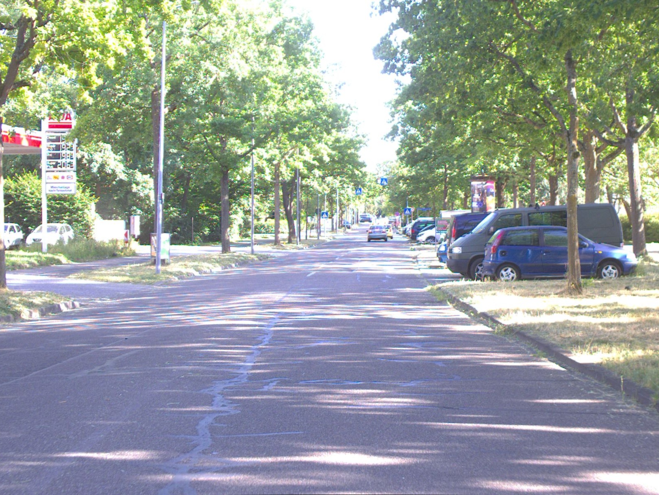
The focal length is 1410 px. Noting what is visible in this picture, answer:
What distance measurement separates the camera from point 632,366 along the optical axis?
14.5m

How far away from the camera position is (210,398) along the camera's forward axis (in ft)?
40.6

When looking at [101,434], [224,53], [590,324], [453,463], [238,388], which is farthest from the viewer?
[224,53]

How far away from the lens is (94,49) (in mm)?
30127

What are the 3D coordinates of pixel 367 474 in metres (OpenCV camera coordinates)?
(0.23, 1.37, 8.63)

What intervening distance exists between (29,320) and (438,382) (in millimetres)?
14171

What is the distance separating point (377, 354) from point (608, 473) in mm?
8043

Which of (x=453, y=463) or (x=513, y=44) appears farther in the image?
(x=513, y=44)

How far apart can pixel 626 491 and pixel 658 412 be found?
12.4 feet

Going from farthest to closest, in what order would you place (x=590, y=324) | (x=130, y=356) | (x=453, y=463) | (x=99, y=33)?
(x=99, y=33) > (x=590, y=324) > (x=130, y=356) > (x=453, y=463)

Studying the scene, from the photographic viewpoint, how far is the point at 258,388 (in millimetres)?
13245

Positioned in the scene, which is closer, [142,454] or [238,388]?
[142,454]

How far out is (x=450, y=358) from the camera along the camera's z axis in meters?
16.4

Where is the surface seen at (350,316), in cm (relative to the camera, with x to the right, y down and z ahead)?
(35, 116, 2392)

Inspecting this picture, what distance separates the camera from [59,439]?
1002 centimetres

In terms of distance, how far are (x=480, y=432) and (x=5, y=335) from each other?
1339 cm

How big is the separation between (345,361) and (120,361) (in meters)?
2.75

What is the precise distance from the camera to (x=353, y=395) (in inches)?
502

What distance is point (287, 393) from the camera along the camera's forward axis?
12.8 m

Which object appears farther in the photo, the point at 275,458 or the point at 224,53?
the point at 224,53

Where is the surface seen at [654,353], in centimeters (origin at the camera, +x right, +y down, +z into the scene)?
(370, 119, 1601)

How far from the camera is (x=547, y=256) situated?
33.8 m

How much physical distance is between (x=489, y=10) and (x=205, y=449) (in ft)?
55.7
